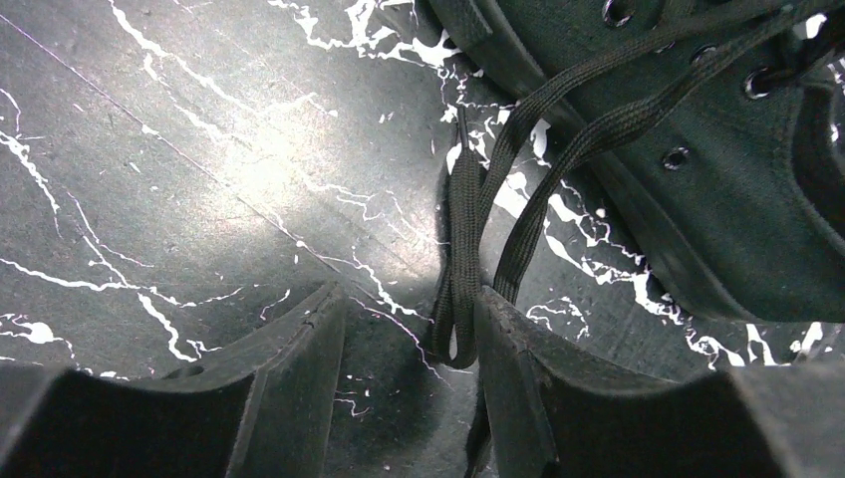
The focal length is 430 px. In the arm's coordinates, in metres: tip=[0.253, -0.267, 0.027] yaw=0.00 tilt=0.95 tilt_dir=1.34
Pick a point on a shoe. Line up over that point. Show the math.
Shoe: pixel (685, 90)
Spot straight below the gripper: (398, 291)
Gap right in the image ≈ 0.074 m
Gap up in the image ≈ 0.064 m
Image right, in the arm's axes = (cos(yaw), sin(yaw)) = (cos(0.00), sin(0.00)) = (1.000, 0.000)
Image up, in the arm's axes = (-sin(yaw), cos(yaw)) = (0.000, 1.000)
Move = gap right * image right + gap up * image up = 0.074 * (1.000, 0.000) + 0.064 * (0.000, 1.000) = (0.074, 0.064) m
Goal = tip + move = (0.253, -0.267) + (0.074, 0.064) = (0.327, -0.203) m
Distance to move = sqrt(0.074^2 + 0.064^2) = 0.098 m
Lined up already (within 0.02 m)? 0.098 >= 0.02, so no
